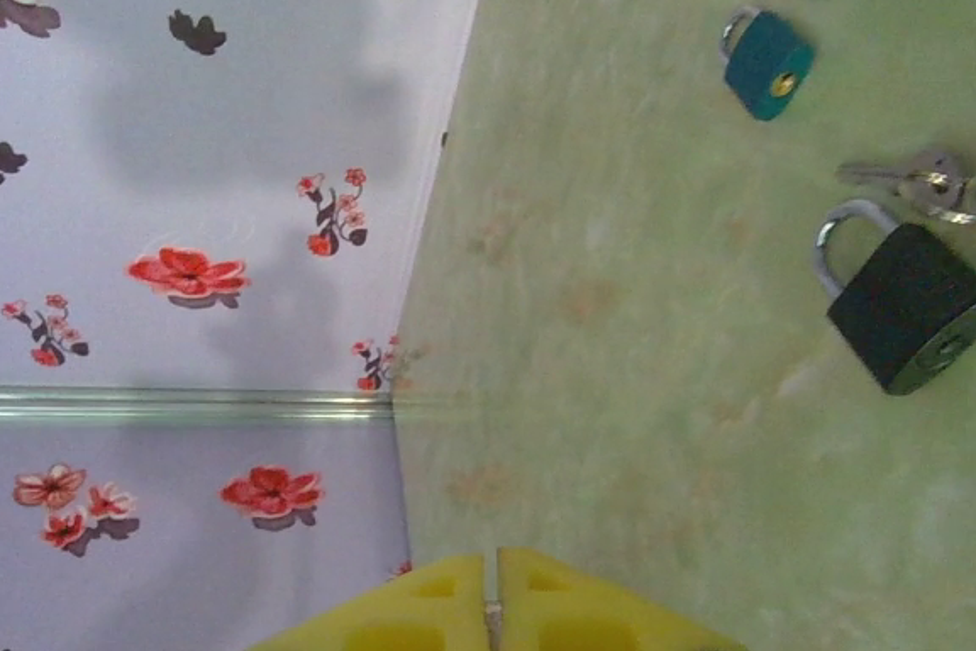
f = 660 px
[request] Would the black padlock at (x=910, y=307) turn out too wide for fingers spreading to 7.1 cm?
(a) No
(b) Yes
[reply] a
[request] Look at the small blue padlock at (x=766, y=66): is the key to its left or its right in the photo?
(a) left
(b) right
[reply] b
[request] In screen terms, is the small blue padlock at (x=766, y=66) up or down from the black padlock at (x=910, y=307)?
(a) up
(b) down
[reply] a
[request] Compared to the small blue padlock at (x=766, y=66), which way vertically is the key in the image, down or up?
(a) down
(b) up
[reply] a
